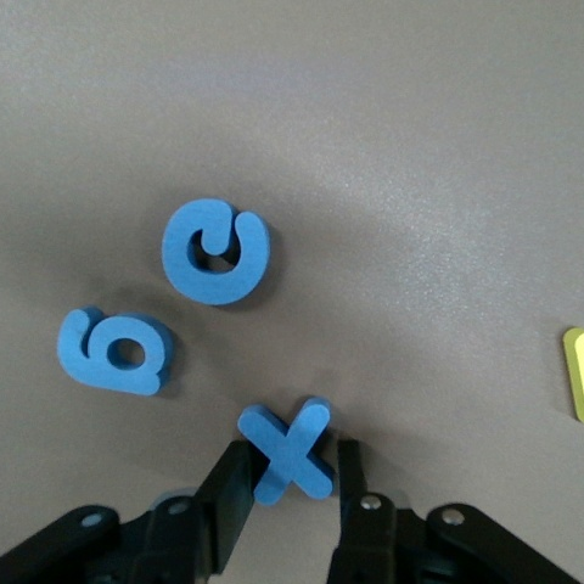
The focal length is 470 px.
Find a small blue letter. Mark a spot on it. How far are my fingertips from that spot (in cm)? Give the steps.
Where the fingertips would meet: pixel (292, 465), depth ≈ 16.4 cm
Small blue letter: pixel (86, 349), depth ≈ 14.4 cm
Forward = object depth − fingertip depth = 14.4 − 16.4 = -2.0 cm
Right of the fingertips ≈ -6.2 cm
Down from the fingertips ≈ -4.3 cm
Distance = √(forward² + right² + down²) = √((-2.0)² + (-6.2)² + (-4.3)²) = 7.8 cm
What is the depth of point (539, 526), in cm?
16.0
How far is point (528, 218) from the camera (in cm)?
14.8
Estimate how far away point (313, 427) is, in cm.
14.6
